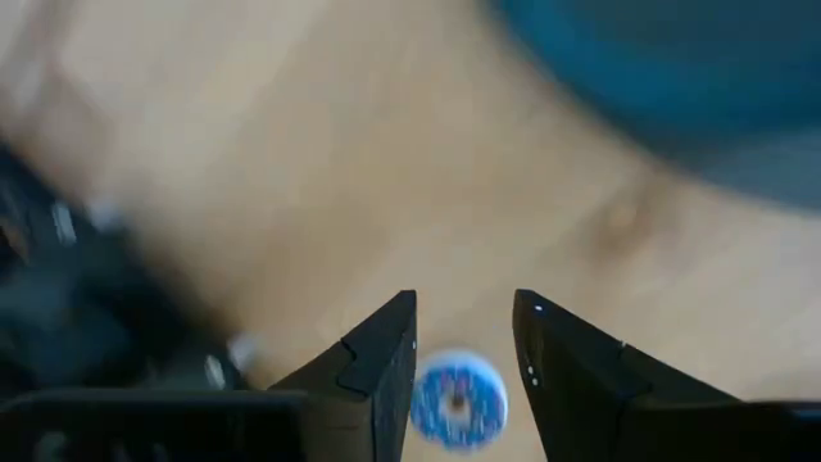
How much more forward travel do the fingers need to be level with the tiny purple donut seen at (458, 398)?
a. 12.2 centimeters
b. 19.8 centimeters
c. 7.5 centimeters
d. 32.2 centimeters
c. 7.5 centimeters
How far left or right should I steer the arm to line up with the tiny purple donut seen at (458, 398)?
right: 1.2 centimeters
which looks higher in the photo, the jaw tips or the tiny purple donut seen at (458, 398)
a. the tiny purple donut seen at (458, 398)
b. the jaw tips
b. the jaw tips
